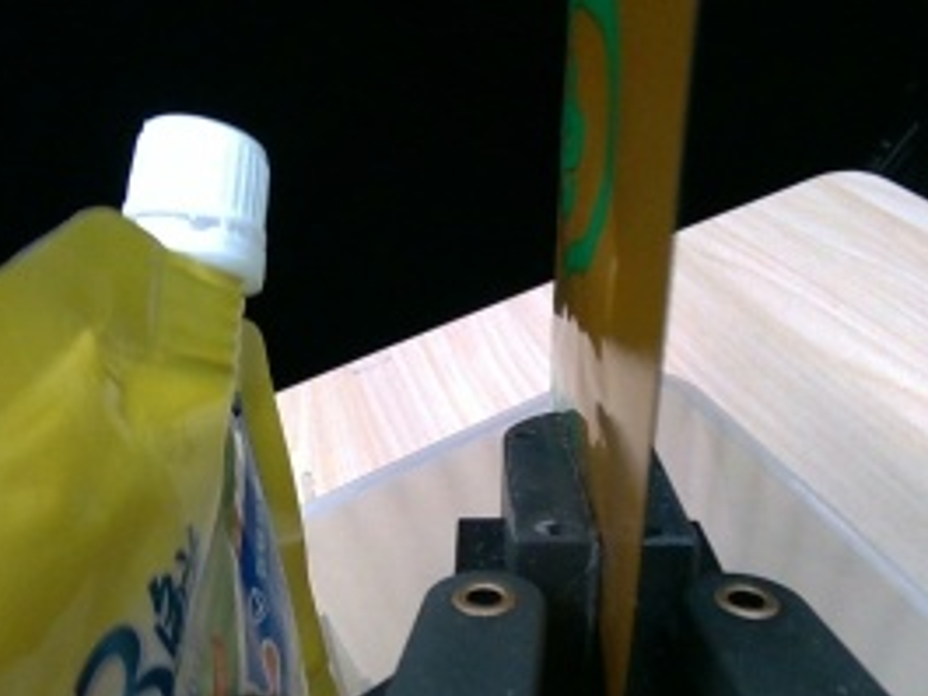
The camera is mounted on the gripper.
For a two-finger grasp, how wide is the white cap at pixel (197, 190)? Report lengths in m. Digits only.
Answer: 0.020
